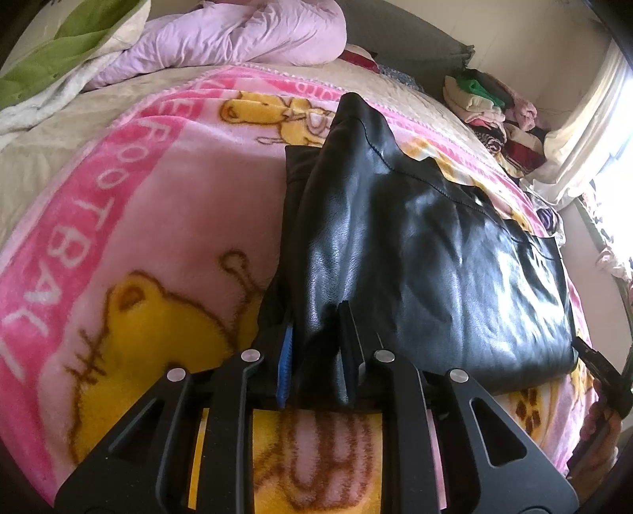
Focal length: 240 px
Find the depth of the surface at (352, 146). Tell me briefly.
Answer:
The distance between the lens and the surface at (352, 146) is 0.161 m.
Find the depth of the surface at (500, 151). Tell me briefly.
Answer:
The distance between the lens and the surface at (500, 151) is 1.210 m.
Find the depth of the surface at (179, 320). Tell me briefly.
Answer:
The distance between the lens and the surface at (179, 320) is 0.120 m.
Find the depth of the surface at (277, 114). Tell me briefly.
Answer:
The distance between the lens and the surface at (277, 114) is 0.289 m.
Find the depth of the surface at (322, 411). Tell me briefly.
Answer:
The distance between the lens and the surface at (322, 411) is 0.114 m.
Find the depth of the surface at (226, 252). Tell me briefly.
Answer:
The distance between the lens and the surface at (226, 252) is 0.156 m.
